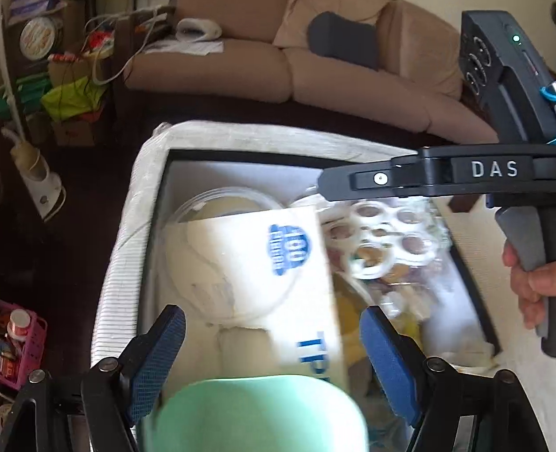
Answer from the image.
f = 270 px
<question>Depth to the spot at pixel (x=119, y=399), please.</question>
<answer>That's 58 mm.</answer>
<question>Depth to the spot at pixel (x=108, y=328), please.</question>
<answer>That's 226 mm.</answer>
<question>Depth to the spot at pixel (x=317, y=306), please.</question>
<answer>That's 188 mm.</answer>
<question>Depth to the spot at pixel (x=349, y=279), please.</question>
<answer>That's 221 mm.</answer>
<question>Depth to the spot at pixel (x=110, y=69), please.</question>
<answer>That's 786 mm.</answer>
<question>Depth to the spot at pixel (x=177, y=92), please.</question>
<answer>That's 839 mm.</answer>
